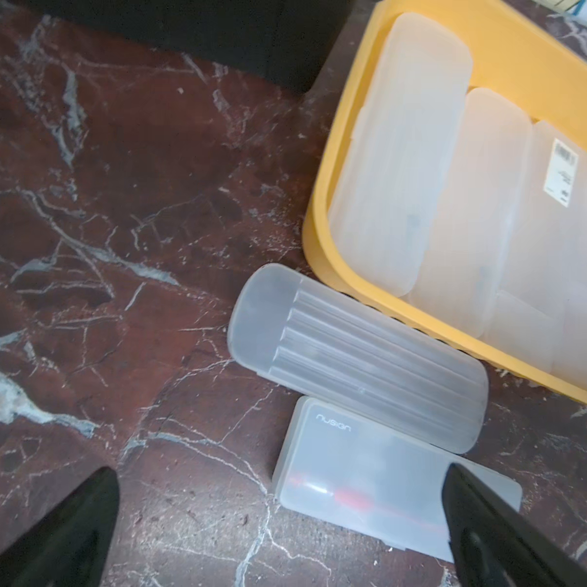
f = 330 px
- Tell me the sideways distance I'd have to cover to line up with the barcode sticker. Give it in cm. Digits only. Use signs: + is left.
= -26.5
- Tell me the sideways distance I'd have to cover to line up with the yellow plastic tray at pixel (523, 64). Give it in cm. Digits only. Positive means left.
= -20.9
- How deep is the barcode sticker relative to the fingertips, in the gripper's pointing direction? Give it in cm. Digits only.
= 26.2
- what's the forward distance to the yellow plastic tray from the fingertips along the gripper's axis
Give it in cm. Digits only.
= 27.0
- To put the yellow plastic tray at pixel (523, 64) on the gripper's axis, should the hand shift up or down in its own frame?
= up
